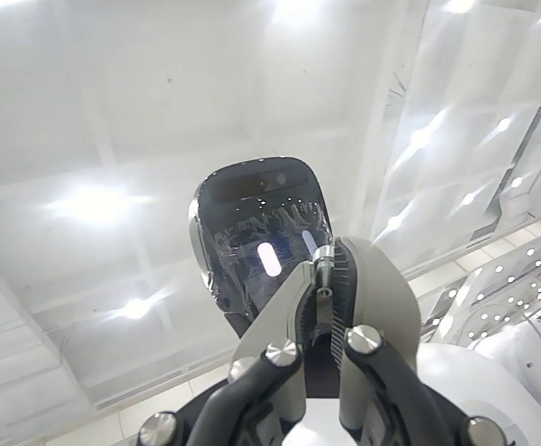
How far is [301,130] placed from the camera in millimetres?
3516

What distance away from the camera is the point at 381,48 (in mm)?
3260

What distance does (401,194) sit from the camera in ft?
14.48

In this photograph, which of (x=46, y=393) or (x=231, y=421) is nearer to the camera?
(x=231, y=421)

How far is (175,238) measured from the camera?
356.7cm

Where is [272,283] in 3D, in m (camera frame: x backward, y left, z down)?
(-0.326, -0.006, 0.060)

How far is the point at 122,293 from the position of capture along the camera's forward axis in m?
3.64

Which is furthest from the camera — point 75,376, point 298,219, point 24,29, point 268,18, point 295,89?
point 75,376

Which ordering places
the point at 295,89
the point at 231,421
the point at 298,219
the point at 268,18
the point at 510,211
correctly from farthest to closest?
1. the point at 510,211
2. the point at 295,89
3. the point at 268,18
4. the point at 298,219
5. the point at 231,421

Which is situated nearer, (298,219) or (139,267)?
(298,219)

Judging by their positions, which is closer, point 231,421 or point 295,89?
point 231,421

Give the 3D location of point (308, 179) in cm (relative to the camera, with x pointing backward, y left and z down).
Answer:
(-38.4, -4.8, -4.9)

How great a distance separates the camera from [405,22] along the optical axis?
326.7 centimetres

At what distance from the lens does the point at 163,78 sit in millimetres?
2931

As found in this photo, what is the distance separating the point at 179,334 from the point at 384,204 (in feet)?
10.36

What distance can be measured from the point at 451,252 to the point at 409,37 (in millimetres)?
3718

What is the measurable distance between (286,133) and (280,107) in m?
0.26

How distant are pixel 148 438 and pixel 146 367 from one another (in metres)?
4.76

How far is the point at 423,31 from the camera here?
3.34m

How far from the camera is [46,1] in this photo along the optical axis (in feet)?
8.17

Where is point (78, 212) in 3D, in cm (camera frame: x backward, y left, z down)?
(-314.3, 169.4, -8.8)

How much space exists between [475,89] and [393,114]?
1182 mm

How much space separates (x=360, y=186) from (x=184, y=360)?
126.56 inches
